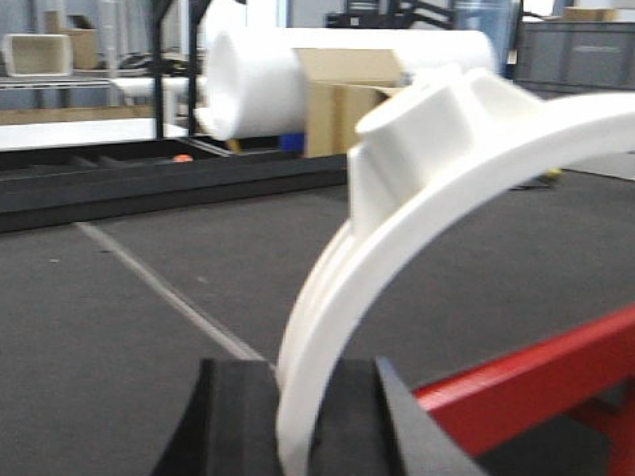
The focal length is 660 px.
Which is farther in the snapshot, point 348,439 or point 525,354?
point 525,354

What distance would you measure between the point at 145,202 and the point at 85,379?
0.728 m

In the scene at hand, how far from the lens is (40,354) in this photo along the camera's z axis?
2.711 feet

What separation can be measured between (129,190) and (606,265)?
97.7 centimetres

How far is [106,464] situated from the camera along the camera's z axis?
0.624 metres

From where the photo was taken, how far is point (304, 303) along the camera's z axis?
11.7cm

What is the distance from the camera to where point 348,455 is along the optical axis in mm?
94

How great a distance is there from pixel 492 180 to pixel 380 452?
0.043 meters

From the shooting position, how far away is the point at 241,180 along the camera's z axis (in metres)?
1.584

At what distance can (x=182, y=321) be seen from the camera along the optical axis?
3.065 ft

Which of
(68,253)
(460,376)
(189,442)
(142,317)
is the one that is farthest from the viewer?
(68,253)

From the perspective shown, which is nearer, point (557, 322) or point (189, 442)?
point (189, 442)

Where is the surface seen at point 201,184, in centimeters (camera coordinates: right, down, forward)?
(-27.3, -12.7, 153.1)

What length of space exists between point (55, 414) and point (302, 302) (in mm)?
666

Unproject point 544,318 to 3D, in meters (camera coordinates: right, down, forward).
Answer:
(0.334, 0.119, 0.993)

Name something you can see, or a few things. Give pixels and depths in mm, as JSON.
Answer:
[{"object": "PVC pipe", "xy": [427, 157], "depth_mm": 102}]

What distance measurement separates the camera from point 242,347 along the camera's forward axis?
872 mm

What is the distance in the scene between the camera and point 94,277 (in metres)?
1.081
